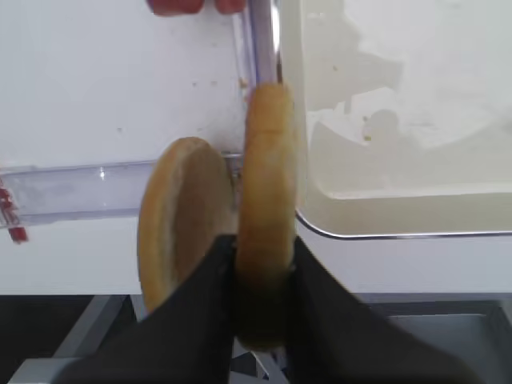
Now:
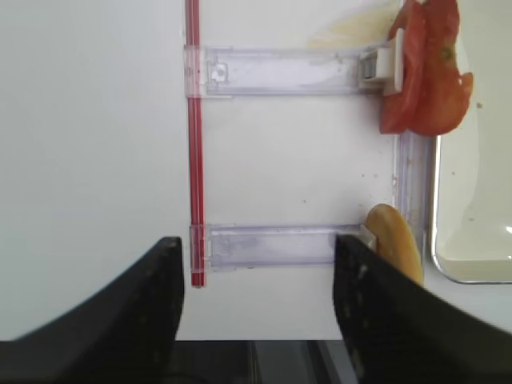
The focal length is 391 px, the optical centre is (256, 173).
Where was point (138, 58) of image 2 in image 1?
out of view
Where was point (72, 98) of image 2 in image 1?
out of view
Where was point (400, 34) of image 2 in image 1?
out of view
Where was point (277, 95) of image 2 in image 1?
out of view
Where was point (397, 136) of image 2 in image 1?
[236, 12]
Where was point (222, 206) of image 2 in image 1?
[9, 142]
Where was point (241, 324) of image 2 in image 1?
[84, 281]
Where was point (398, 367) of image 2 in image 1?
on the gripper
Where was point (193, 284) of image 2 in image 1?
[14, 240]
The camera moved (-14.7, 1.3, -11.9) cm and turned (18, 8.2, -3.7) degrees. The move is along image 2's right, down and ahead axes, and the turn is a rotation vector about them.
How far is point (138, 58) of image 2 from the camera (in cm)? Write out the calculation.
In image 1: out of view, so can't triangulate
Estimated depth ≈ 30.4 cm
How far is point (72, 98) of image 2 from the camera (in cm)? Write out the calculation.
In image 1: out of view, so can't triangulate
Estimated depth ≈ 30.9 cm
